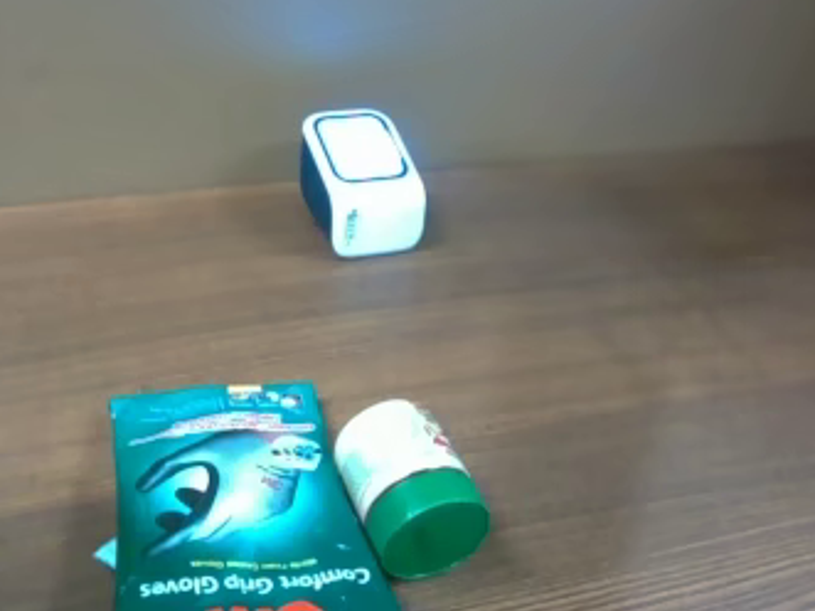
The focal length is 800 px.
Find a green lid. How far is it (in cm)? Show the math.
Position in the image: (427, 523)
Endpoints: (377, 549), (478, 498)
Size in pixels = √((478 − 377)² + (549 − 498)²) = 113 px
Real size ≈ 6.0 cm
Depth = focal length × real size ÷ size in pixels = 800 × 6.0 ÷ 113 = 42.5 cm
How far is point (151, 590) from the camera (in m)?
0.380
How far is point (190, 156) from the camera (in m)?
0.769
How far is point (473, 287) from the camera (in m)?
0.689
